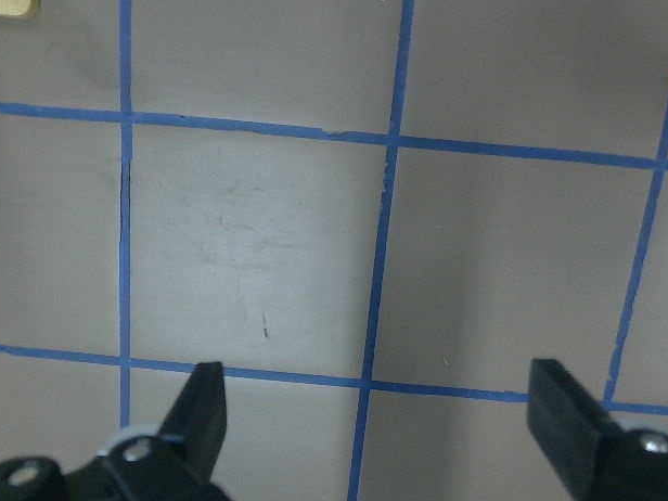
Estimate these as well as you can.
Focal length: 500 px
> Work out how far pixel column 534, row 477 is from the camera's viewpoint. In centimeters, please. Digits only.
50.5
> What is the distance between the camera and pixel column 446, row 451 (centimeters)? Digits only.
50.3
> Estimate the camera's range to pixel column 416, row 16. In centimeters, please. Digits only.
43.1
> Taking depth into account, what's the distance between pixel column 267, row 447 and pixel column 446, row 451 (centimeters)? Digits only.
17.9
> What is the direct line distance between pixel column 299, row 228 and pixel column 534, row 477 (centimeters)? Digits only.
34.4
